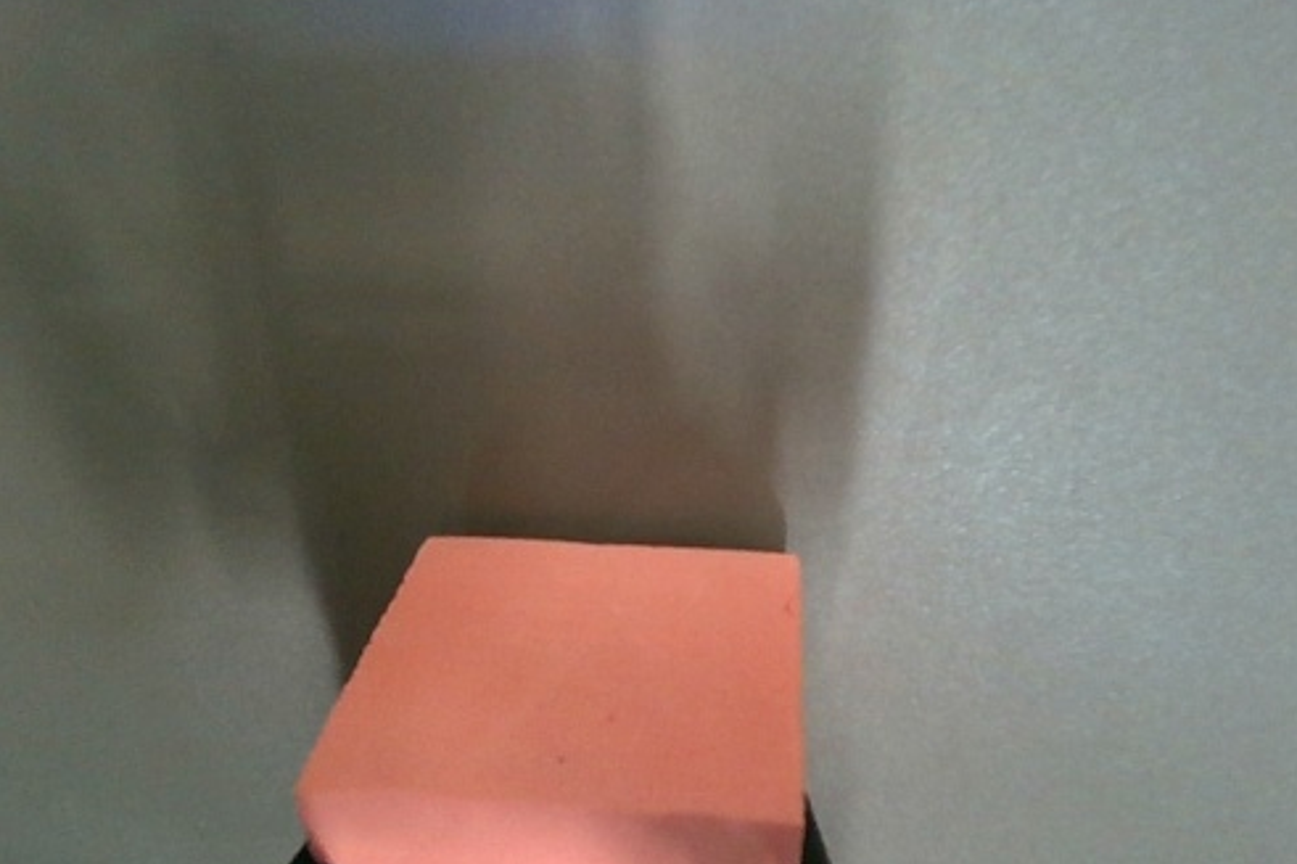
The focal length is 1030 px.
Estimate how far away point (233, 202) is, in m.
0.154
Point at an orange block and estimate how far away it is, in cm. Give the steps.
Location: (553, 788)
Edges: (305, 823), (801, 823)
Size in the image = 801 − 305 = 496 px
Real size ≈ 5.9 cm
Distance = focal length × real size / size in the image = 1030 × 5.9 / 496 = 12.3 cm
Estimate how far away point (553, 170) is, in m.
0.147
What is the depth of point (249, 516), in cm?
17.7
